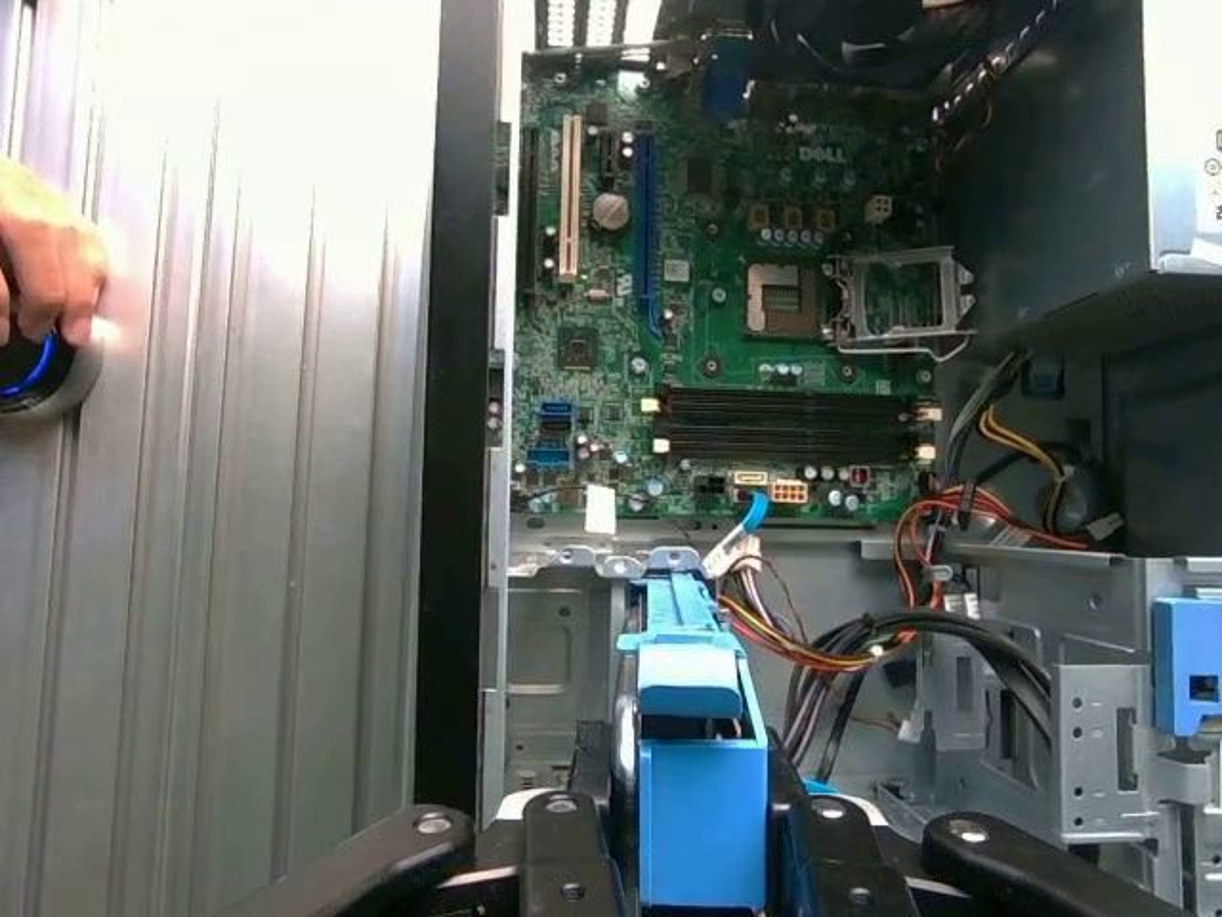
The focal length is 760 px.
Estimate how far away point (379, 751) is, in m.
0.40
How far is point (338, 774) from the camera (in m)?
0.39
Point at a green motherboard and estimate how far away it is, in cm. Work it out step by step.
Location: (690, 239)
Endpoints: (718, 515), (729, 122)
Size in pixels = √((729 − 718)² + (515 − 122)²) = 393 px
Physical size ≈ 21.6 cm
Distance from the camera = focal length × physical size / size in pixels = 760 × 21.6 / 393 = 41.8 cm
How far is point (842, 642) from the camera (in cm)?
36.0
